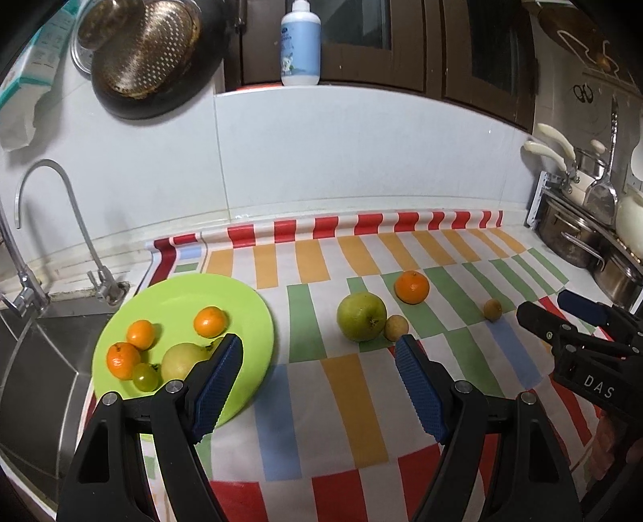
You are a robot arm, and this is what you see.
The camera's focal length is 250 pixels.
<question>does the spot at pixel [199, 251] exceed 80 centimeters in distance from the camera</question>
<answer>No</answer>
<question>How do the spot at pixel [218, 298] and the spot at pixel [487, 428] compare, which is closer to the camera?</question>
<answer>The spot at pixel [487, 428]</answer>
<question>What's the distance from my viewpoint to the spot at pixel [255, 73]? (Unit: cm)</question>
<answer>29.6 centimeters</answer>
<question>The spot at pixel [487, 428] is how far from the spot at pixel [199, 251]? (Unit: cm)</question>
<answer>42.0 centimeters</answer>
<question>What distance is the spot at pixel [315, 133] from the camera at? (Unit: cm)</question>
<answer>32.3 centimeters</answer>
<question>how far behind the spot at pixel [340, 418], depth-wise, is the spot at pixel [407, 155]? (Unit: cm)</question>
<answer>18.7 centimeters</answer>
